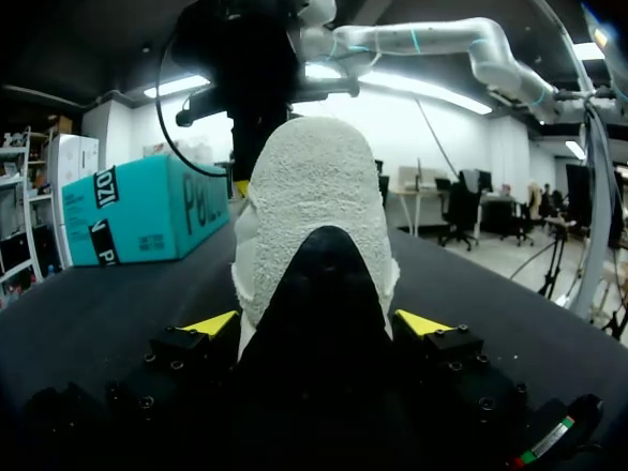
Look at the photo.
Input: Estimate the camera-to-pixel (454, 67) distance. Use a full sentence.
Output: The camera sees pixel (454, 67) at a depth of 2.46 meters.
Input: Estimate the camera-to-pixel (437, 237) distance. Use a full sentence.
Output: The camera sees pixel (437, 237) at a depth of 3.20 meters.
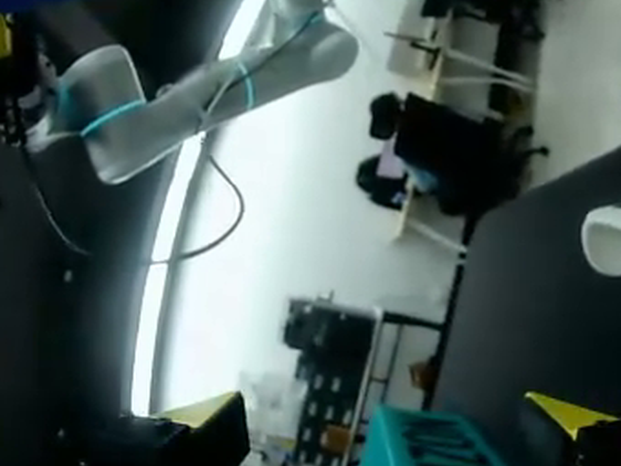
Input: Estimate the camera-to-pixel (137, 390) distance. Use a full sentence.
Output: The camera sees pixel (137, 390) at a depth of 2.79 meters.
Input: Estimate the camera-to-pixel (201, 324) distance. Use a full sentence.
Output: The camera sees pixel (201, 324) at a depth of 3.23 meters.
